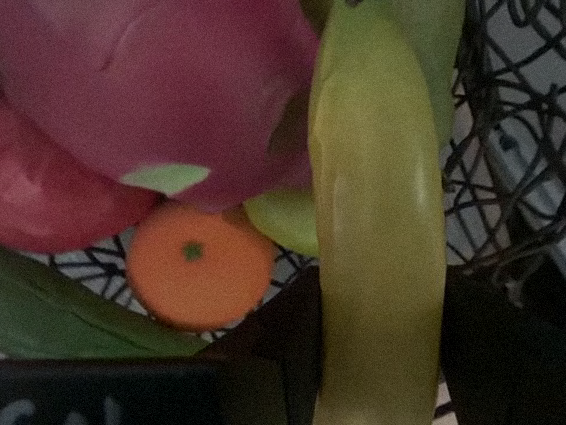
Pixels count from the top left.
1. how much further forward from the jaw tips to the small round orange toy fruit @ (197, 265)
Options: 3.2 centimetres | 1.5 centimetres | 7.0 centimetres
7.0 centimetres
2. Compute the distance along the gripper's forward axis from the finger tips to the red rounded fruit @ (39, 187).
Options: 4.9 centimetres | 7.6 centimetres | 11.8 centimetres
4.9 centimetres
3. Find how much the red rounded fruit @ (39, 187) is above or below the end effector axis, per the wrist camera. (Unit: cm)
up 1.4 centimetres
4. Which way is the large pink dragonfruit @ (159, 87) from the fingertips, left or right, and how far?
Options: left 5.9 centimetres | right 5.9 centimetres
left 5.9 centimetres
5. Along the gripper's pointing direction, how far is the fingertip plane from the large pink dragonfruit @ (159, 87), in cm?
1.2 centimetres
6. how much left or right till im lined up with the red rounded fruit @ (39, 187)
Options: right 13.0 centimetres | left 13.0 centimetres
left 13.0 centimetres
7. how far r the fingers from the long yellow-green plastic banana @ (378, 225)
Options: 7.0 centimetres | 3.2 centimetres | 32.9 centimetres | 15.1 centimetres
3.2 centimetres
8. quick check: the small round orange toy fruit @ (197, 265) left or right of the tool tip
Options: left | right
left
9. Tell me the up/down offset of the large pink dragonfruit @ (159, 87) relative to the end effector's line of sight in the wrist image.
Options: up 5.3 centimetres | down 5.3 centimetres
up 5.3 centimetres
